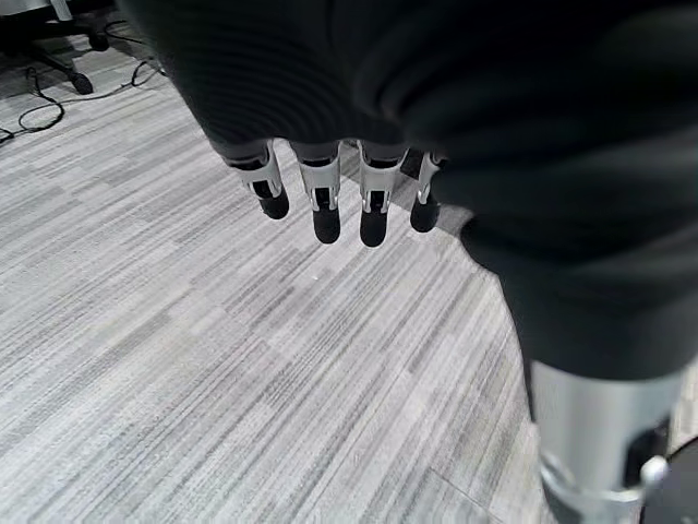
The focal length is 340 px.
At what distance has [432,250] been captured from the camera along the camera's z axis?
80.0 centimetres

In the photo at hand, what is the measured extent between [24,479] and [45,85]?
0.980 metres

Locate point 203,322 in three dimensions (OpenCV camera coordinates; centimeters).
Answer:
(-27.7, 7.4, 61.5)

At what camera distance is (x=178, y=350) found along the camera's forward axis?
581mm

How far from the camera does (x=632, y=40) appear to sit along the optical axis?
33 millimetres

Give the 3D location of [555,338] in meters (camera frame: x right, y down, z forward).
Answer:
(0.032, 0.009, 0.056)

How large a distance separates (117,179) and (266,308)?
47.7 cm

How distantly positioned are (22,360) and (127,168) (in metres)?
0.461

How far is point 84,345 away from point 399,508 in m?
0.563

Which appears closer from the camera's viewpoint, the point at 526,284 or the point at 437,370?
the point at 526,284

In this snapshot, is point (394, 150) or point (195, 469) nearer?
point (394, 150)

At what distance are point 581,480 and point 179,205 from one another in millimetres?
841

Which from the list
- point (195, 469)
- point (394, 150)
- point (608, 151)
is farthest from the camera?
point (195, 469)

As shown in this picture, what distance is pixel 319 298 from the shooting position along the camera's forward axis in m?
0.679

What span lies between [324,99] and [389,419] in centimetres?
57.6

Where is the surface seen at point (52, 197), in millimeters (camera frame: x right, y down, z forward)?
(-639, -177, 717)

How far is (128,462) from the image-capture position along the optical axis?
487 millimetres

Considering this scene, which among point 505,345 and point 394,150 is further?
point 505,345

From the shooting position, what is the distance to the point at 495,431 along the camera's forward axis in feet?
1.934

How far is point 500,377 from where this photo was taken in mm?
648

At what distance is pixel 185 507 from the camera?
470mm

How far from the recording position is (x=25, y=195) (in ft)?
2.324

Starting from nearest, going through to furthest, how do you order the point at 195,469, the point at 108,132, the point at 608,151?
the point at 608,151 < the point at 195,469 < the point at 108,132
